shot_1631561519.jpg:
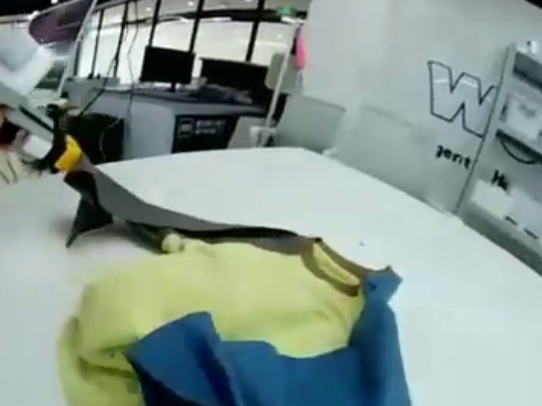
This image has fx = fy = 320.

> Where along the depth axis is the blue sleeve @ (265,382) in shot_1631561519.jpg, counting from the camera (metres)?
The camera is separated from the blue sleeve @ (265,382) in shot_1631561519.jpg by 0.18 metres.
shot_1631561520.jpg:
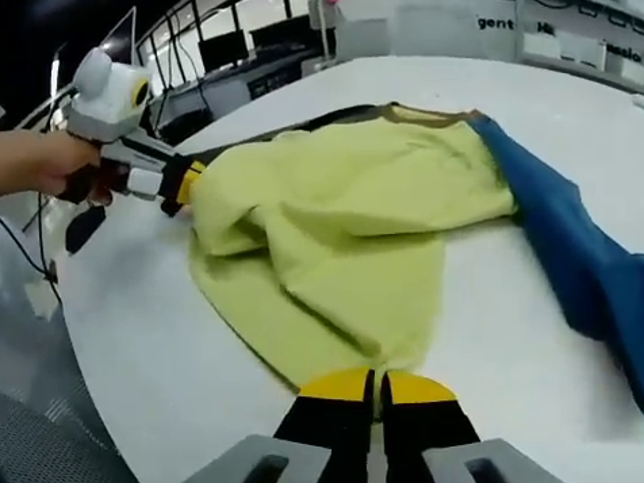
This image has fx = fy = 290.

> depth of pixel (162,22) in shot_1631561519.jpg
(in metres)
The camera is separated from pixel (162,22) in shot_1631561519.jpg by 4.36 metres.
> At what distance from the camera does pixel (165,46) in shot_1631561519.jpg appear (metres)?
The range from the camera to pixel (165,46) in shot_1631561519.jpg is 4.38 metres.
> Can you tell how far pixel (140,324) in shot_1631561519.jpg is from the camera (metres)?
Pixel (140,324) in shot_1631561519.jpg sits 0.18 metres from the camera.
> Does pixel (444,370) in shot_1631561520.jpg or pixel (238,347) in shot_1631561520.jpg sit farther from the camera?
Measured from the camera, the farther of pixel (444,370) in shot_1631561520.jpg and pixel (238,347) in shot_1631561520.jpg is pixel (238,347) in shot_1631561520.jpg.
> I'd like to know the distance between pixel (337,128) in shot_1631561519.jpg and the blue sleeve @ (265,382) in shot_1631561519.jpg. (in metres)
Straight-line distance, pixel (337,128) in shot_1631561519.jpg to the blue sleeve @ (265,382) in shot_1631561519.jpg: 2.37 metres.
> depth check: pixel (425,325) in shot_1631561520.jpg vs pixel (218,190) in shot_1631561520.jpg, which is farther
Out of pixel (425,325) in shot_1631561520.jpg and pixel (218,190) in shot_1631561520.jpg, the one further from the camera is pixel (218,190) in shot_1631561520.jpg.
